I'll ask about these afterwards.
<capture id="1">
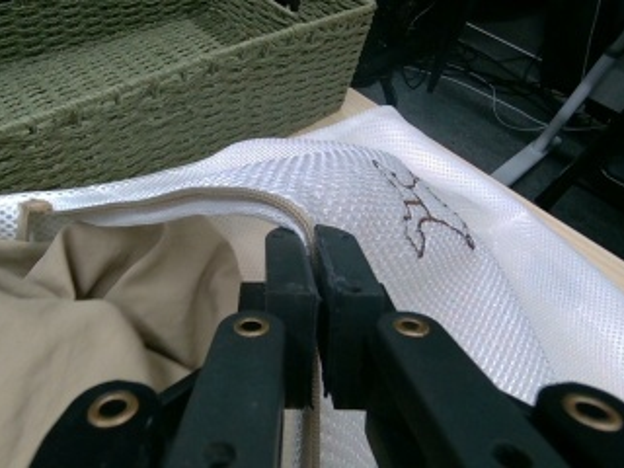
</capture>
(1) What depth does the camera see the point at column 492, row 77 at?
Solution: About 1.838 m.
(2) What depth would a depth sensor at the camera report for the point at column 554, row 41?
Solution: About 1.694 m.
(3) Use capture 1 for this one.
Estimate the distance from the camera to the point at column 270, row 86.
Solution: About 0.361 m.
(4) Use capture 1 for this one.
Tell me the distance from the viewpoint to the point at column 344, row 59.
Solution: About 0.418 m.
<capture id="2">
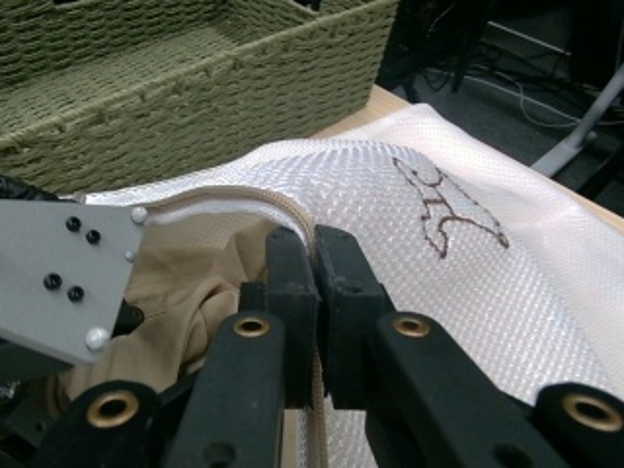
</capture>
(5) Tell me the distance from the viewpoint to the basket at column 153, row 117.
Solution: About 0.272 m.
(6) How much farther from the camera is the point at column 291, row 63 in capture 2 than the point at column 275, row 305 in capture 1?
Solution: 0.262 m.
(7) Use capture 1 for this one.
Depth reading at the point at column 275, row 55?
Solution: About 0.340 m.
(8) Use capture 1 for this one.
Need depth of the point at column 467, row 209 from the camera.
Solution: About 0.400 m.
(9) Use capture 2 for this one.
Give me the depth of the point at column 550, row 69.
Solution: About 1.847 m.
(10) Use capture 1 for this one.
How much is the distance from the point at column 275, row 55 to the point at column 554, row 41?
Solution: About 1.750 m.
